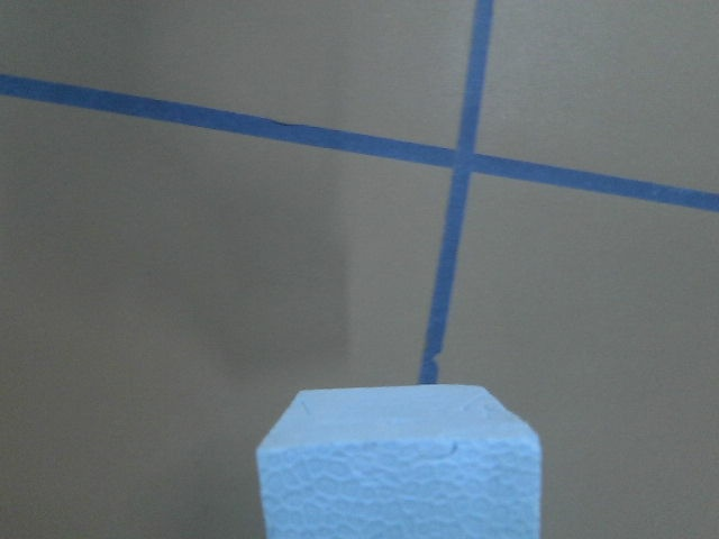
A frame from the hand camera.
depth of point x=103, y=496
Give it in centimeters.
Looks like 25.6 cm.
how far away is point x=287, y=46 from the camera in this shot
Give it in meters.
Its depth is about 0.264 m.
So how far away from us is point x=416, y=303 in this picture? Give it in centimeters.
Somewhere near 27.2 cm.
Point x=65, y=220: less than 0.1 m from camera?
no
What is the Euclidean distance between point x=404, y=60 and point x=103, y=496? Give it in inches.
Looks like 10.5 in.
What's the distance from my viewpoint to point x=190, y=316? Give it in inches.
Looks like 10.2 in.
